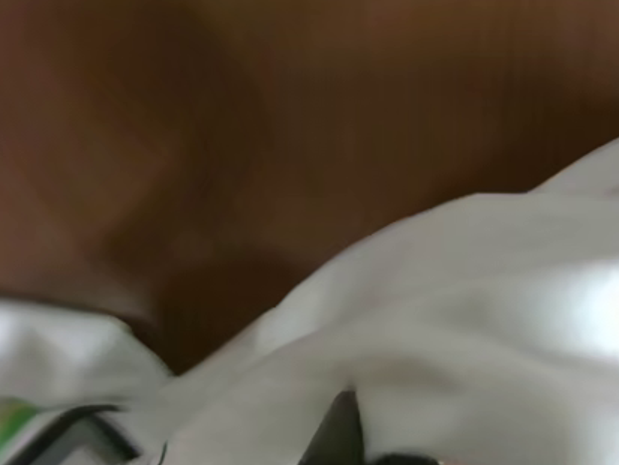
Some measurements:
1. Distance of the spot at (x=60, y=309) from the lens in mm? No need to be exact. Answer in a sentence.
In camera coordinates, the spot at (x=60, y=309) has a depth of 291 millimeters.
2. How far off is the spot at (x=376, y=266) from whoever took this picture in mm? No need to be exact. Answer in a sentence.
From where the picture was taken, the spot at (x=376, y=266) is about 197 millimeters away.
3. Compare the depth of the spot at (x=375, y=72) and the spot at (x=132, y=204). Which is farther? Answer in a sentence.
Between the spot at (x=375, y=72) and the spot at (x=132, y=204), the one lying at greater depth is the spot at (x=132, y=204).
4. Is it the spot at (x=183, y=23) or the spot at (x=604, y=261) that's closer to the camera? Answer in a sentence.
Comparing the spot at (x=183, y=23) with the spot at (x=604, y=261), the nearer to the camera is the spot at (x=604, y=261).
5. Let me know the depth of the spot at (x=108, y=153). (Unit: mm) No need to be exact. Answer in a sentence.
The camera sees the spot at (x=108, y=153) at a depth of 266 millimeters.
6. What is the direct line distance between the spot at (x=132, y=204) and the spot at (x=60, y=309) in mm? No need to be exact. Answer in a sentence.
The spot at (x=132, y=204) and the spot at (x=60, y=309) sit about 81 millimeters from each other.
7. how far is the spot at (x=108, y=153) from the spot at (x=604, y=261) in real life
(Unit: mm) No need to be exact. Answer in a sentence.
From the spot at (x=604, y=261) to the spot at (x=108, y=153) it is 238 millimeters.
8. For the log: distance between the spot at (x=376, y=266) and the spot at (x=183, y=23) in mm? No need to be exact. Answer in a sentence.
As the crow flies, the spot at (x=376, y=266) to the spot at (x=183, y=23) is 148 millimeters.
